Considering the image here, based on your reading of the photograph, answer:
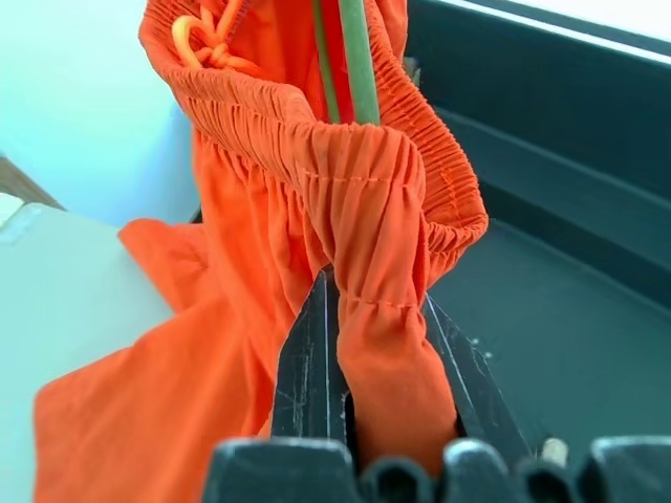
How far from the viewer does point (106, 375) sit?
27.1cm

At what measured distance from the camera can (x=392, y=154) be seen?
61 mm

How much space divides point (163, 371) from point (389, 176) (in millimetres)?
245

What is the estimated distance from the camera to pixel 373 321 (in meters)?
0.061

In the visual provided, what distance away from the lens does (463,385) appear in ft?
0.199

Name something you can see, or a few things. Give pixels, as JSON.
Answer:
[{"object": "thin greenish-grey wire hanger", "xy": [359, 63]}]

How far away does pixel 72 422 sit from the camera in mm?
259

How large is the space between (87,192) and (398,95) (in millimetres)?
836

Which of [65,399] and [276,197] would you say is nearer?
[276,197]

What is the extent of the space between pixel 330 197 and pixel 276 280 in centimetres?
6.1

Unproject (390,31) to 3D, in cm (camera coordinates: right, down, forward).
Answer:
(1.9, -6.8, 12.8)

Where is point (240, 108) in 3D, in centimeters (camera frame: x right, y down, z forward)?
(-2.1, -3.3, 9.5)

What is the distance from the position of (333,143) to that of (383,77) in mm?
77

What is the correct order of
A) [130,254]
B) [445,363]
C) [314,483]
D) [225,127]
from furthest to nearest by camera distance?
[130,254], [225,127], [445,363], [314,483]

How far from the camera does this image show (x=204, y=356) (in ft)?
0.791

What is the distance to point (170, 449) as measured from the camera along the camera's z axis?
9.73 inches

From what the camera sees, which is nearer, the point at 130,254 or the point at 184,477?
the point at 184,477

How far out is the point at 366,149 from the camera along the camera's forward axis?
6.1 centimetres
